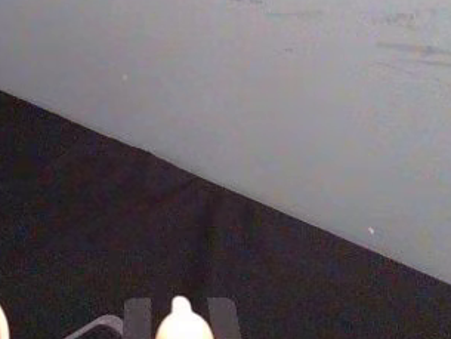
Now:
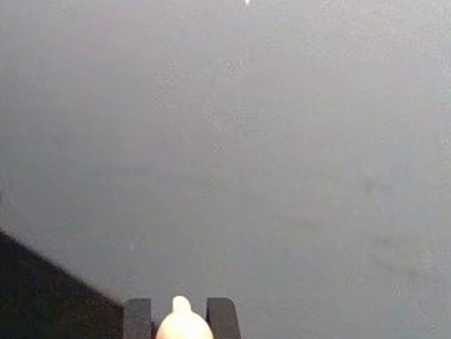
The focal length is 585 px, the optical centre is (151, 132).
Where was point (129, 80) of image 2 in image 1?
out of view
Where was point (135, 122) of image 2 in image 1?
out of view
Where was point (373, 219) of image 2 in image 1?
out of view
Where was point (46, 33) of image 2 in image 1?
out of view
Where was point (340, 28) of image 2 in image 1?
out of view
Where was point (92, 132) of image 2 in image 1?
out of view
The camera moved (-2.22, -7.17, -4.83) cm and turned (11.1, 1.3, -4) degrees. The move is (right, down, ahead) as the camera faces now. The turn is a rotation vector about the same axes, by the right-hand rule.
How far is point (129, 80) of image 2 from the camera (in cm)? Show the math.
In image 1: out of view, so can't triangulate
Estimated depth ≈ 63.1 cm
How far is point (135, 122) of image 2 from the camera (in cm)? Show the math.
In image 1: out of view, so can't triangulate
Estimated depth ≈ 63.4 cm
